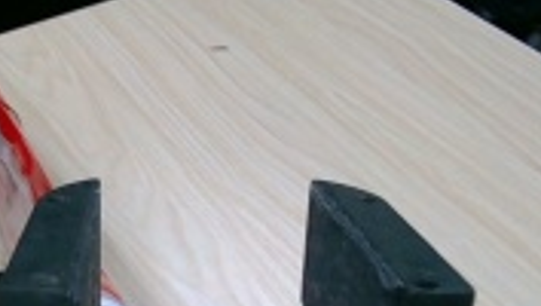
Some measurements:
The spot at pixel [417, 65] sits 55 cm from the camera.
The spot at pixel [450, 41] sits 58 cm from the camera.
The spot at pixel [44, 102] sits 47 cm from the camera.
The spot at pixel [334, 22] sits 58 cm from the camera.
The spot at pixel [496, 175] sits 47 cm from the camera.
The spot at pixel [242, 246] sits 40 cm from the camera.
